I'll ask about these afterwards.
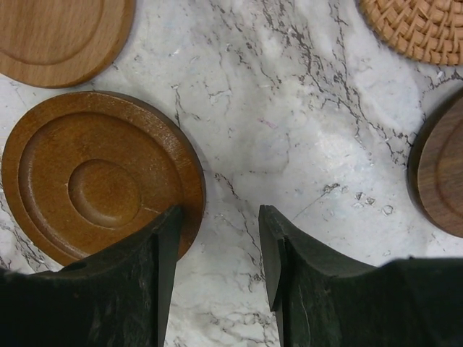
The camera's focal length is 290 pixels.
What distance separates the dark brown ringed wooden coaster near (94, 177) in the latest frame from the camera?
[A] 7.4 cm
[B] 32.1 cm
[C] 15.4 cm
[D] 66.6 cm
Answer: C
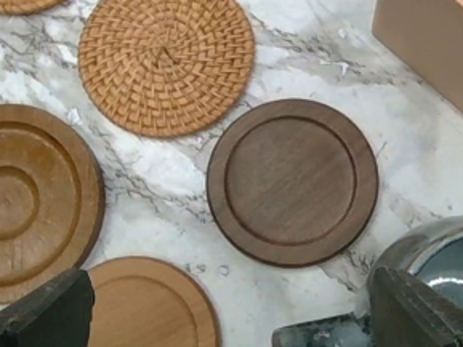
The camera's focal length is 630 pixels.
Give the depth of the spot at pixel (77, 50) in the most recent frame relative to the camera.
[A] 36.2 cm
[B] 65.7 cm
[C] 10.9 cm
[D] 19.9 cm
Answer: A
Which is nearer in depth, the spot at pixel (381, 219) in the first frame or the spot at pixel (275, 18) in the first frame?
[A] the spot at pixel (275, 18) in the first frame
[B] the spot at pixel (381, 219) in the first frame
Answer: A
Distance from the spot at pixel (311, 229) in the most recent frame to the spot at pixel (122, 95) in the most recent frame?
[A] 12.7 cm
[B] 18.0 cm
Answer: A
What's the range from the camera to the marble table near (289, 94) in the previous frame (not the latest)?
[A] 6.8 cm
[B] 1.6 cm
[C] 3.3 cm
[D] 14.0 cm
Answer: D
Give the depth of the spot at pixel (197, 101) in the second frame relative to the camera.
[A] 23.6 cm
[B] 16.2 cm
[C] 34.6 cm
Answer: C
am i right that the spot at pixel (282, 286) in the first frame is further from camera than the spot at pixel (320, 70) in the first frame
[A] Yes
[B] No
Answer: B
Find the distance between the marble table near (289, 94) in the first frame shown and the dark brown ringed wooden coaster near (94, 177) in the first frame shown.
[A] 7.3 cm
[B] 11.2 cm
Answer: B
